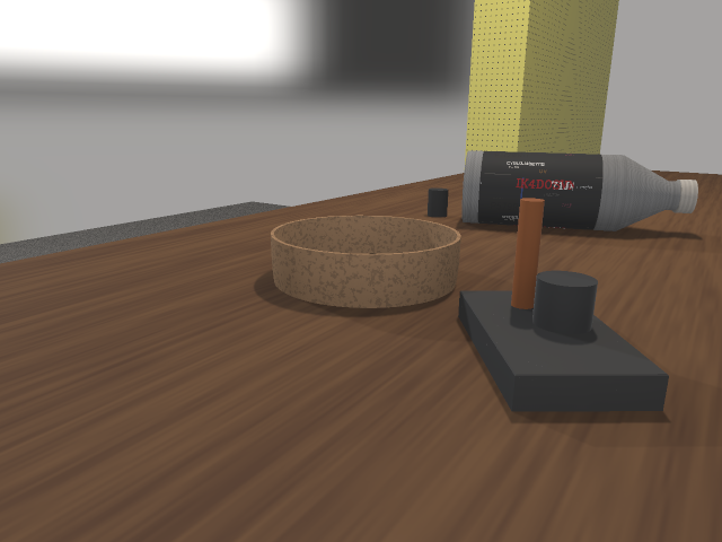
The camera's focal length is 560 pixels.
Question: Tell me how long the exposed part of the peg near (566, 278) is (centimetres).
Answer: 2.1

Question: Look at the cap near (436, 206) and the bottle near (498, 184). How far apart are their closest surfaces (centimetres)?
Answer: 2.0

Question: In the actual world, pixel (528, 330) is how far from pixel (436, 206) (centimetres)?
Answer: 35.2

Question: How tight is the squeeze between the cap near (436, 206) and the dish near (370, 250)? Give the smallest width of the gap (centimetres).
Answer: 17.7

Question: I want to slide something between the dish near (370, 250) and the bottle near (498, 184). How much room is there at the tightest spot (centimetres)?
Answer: 13.3

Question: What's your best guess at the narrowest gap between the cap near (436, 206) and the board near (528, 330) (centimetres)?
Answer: 29.4

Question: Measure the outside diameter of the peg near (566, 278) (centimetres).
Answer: 2.5

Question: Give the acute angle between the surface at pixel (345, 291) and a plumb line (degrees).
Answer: 4

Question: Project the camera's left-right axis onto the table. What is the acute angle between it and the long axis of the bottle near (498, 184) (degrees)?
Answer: 15

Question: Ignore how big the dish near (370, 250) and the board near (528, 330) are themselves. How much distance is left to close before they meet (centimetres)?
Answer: 2.6

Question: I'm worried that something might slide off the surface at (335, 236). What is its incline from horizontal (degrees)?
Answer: 88

